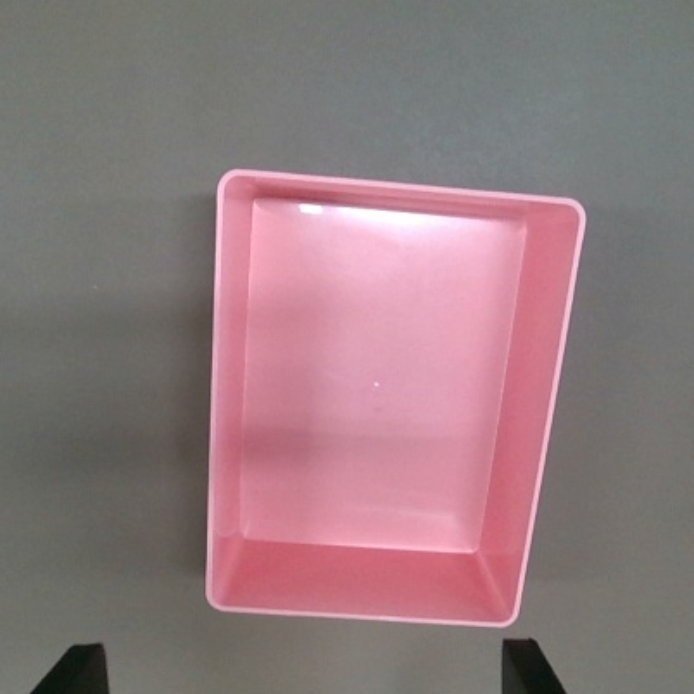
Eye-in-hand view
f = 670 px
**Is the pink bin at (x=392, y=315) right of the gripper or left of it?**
Right, judging by the image.

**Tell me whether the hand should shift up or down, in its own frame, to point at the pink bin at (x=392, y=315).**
The gripper should go up.

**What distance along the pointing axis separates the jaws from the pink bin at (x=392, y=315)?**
The pink bin at (x=392, y=315): 39.8 cm.

